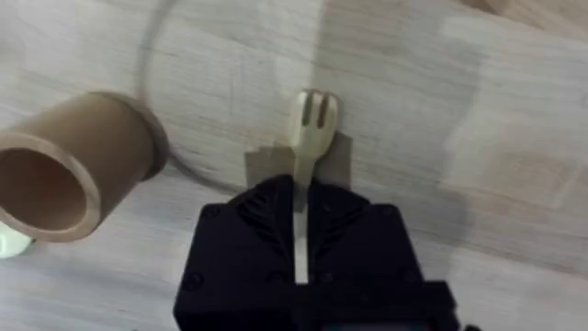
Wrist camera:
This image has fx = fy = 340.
<question>Determine the distance from the wooden fork at (308, 138) to pixel (341, 183). In centimeters, please. Number only.</question>
<answer>3.5</answer>
<question>Pixel (281, 113) is how far from pixel (375, 132), in centimeters? Number only.</question>
<answer>5.4</answer>
<question>the depth at the wooden fork at (308, 138), in centimeters? Number only.</question>
<answer>20.0</answer>
<question>Is it the case that pixel (483, 287) is closer to the camera than pixel (341, 183)?</question>
<answer>no</answer>
